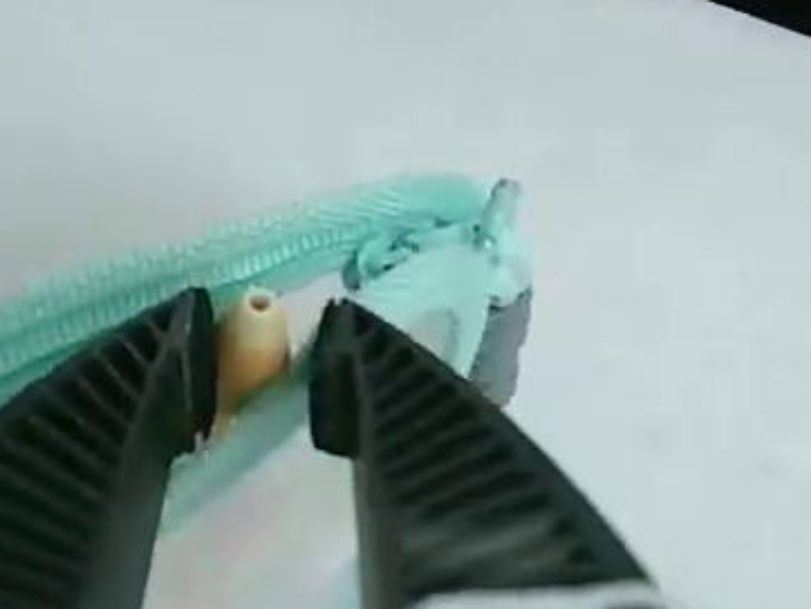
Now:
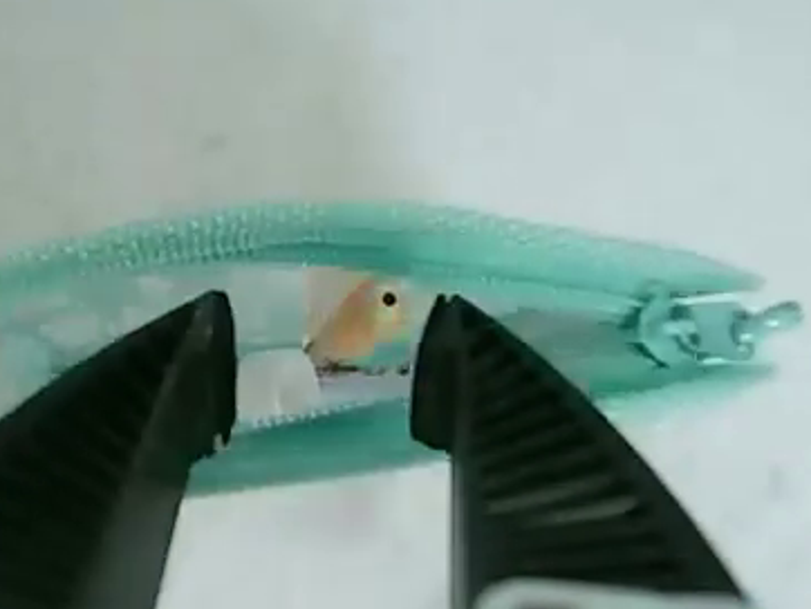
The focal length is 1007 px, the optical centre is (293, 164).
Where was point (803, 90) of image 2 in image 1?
[757, 270]
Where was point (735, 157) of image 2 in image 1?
[714, 350]
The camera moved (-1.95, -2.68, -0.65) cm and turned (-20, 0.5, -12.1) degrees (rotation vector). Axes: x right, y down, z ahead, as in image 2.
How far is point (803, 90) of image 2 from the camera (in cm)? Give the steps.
Match in image 1: (757, 270)
Lens distortion: small
With the camera's turn undone = (757, 270) rotated by (20, -0.5, 12.1) degrees = (755, 13)
Disparity in y = 13 - 90 = -77 px
Pixels from centre = 13 - 164 = -151 px
Depth = (focal length × move down - pixels from centre × move ahead) / disparity = (1007 × (-2.68) - (-151) × (-0.65)) / (-77) = (-2698.76 - 98.15) / (-77) = -2796.91 / (-77) = 36.3 cm
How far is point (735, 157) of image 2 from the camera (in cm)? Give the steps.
Match in image 1: (714, 350)
Lens distortion: small
With the camera's turn undone = (714, 350) rotated by (20, -0.5, 12.1) degrees = (686, 80)
Disparity in y = 80 - 157 = -77 px
Pixels from centre = 80 - 164 = -84 px
Depth = (focal length × move down - pixels from centre × move ahead) / disparity = (1007 × (-2.68) - (-84) × (-0.65)) / (-77) = (-2698.76 - 54.6) / (-77) = -2753.36 / (-77) = 35.8 cm
